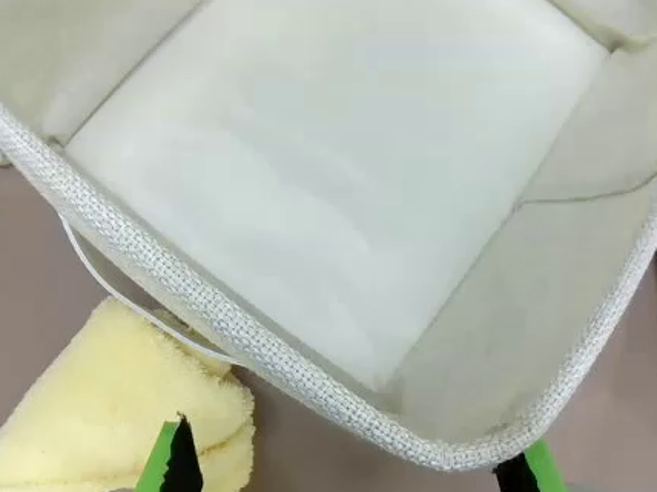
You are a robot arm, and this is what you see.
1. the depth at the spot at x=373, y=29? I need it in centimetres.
Approx. 28.8 centimetres.
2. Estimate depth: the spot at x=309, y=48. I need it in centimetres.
Approx. 28.2 centimetres.
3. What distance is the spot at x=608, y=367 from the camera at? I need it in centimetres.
Approx. 26.5 centimetres.
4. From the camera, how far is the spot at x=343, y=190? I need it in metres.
Approx. 0.266 metres.
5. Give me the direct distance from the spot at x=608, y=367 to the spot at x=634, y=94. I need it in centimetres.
Approx. 14.1 centimetres.
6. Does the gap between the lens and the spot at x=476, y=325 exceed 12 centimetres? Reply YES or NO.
YES.
